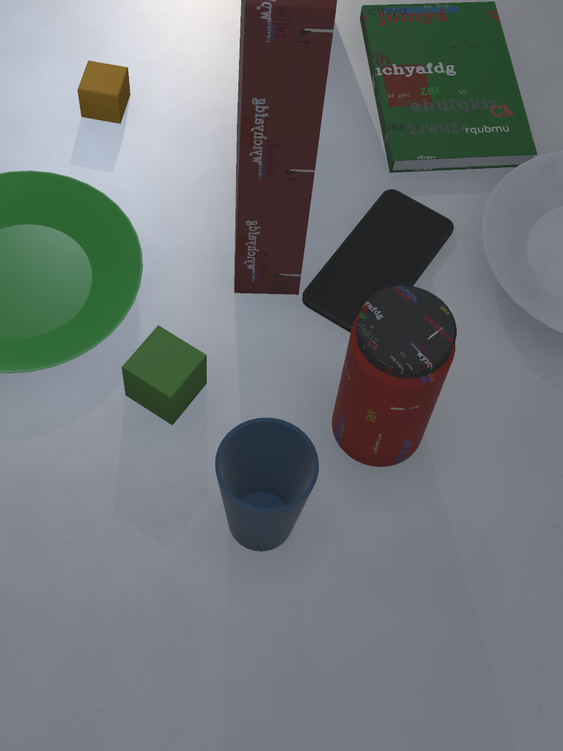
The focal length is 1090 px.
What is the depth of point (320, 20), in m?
0.646
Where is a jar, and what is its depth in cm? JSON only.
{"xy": [393, 374], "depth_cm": 70.8}
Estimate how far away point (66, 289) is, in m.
0.887
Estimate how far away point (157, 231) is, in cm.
92.5
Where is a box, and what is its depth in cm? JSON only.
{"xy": [278, 137], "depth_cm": 73.4}
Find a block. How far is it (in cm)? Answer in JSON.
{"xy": [165, 375], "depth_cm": 80.7}
